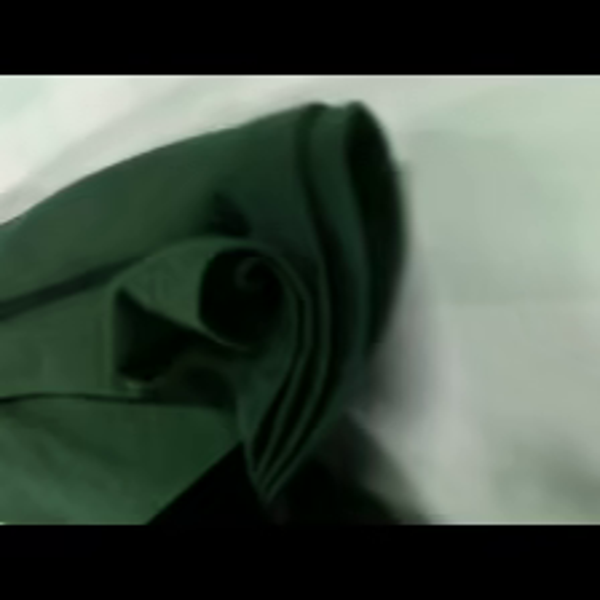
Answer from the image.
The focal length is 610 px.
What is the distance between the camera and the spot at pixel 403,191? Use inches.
5
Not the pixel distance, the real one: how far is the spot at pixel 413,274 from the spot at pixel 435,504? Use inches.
3
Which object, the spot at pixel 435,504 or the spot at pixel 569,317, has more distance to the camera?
spot at pixel 435,504
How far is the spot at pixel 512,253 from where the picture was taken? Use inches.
5
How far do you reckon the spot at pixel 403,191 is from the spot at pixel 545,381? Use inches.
2
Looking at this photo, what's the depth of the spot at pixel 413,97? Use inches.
5
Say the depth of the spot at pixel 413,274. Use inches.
6
